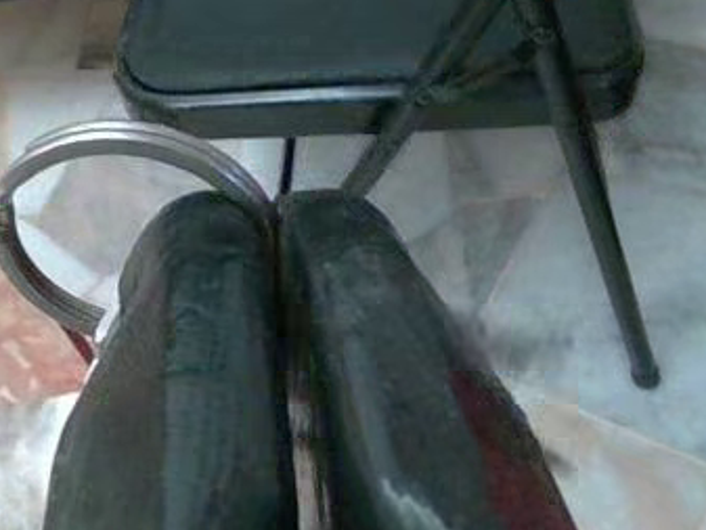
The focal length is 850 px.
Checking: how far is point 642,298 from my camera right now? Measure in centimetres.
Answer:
89 centimetres
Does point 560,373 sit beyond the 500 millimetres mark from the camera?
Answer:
yes
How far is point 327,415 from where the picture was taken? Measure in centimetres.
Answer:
6 centimetres
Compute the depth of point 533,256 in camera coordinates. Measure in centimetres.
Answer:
94 centimetres
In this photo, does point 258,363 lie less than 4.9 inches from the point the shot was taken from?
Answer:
yes
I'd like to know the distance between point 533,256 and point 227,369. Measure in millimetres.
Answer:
899 millimetres
